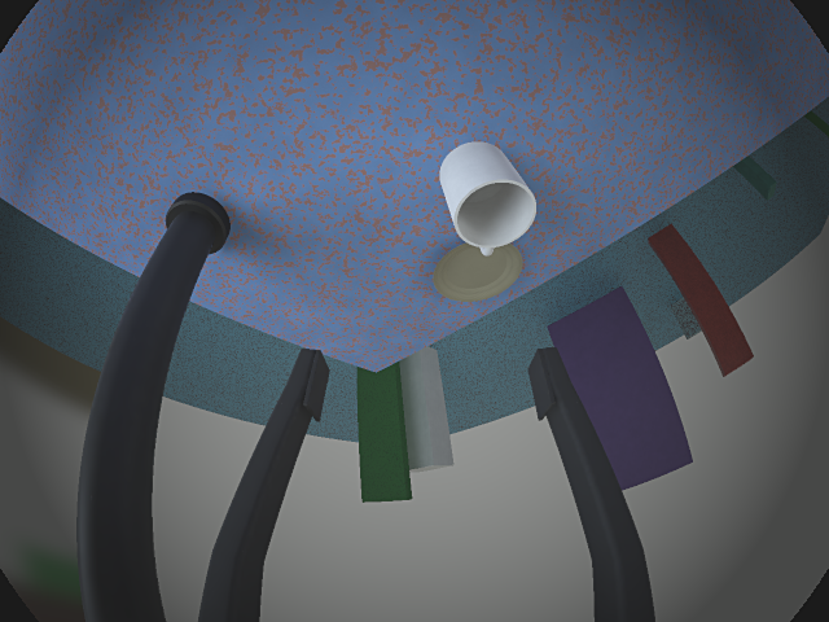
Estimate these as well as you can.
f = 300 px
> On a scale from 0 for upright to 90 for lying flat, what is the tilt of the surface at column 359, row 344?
Roughly 90°
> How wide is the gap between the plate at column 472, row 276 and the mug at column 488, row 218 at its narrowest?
Roughly 0.024 metres
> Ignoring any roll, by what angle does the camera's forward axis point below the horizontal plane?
Roughly 35°
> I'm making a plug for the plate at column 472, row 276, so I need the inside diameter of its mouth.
Roughly 0.133 metres
